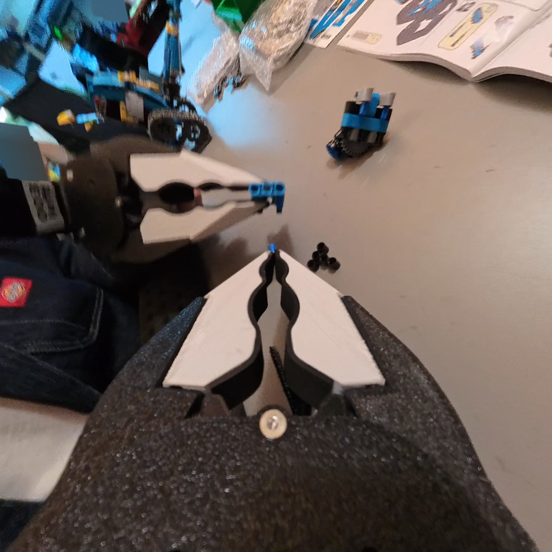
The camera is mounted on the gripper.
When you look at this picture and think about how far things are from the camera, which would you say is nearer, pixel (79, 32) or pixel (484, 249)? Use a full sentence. Between pixel (79, 32) and pixel (484, 249), the one that comes first in depth is pixel (484, 249).
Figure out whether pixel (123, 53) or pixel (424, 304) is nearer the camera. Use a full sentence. In this photo, of pixel (424, 304) and pixel (123, 53), the one closer to the camera is pixel (424, 304).
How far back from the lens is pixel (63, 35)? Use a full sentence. Pixel (63, 35) has a depth from the camera of 397.4 cm.
